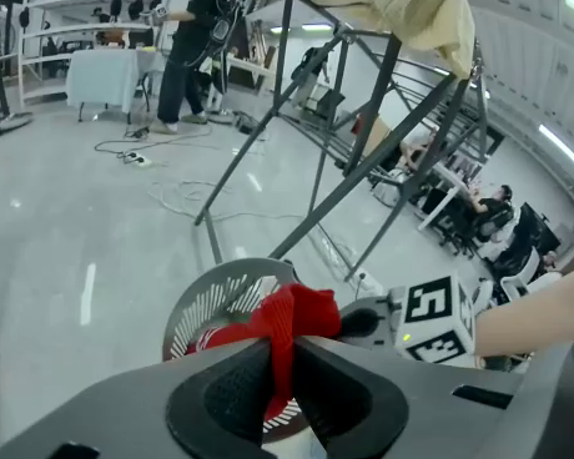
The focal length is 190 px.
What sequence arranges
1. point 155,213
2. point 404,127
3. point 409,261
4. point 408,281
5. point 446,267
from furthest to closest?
1. point 446,267
2. point 409,261
3. point 408,281
4. point 155,213
5. point 404,127

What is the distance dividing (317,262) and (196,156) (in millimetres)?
1117

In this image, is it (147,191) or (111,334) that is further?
(147,191)

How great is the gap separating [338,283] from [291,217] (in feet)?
1.566

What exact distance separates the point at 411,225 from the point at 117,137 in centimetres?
304.1

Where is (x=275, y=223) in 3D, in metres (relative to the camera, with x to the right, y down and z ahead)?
(-0.064, -0.031, 1.032)

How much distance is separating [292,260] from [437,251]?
6.635 ft

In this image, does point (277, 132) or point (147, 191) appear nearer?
point (147, 191)

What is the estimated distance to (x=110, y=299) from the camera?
1.409 ft

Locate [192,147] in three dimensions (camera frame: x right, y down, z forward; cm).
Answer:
(-73.1, -65.5, 134.0)

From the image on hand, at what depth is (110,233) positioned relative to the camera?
1.901 feet

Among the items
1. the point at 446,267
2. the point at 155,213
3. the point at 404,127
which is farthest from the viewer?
the point at 446,267

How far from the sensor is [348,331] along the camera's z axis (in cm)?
26.3

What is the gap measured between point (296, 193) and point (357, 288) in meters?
0.801

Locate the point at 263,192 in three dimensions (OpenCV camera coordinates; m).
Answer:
(-0.150, -0.244, 1.231)

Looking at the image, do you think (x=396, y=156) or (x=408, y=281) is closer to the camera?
(x=408, y=281)

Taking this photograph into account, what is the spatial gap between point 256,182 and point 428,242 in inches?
80.80

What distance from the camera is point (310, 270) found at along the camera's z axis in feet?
2.889

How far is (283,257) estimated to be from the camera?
88.4 cm

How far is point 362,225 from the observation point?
1473mm

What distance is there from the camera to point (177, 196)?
2.900 ft

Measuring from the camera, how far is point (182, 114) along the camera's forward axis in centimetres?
185.8

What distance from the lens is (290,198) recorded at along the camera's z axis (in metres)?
1.298
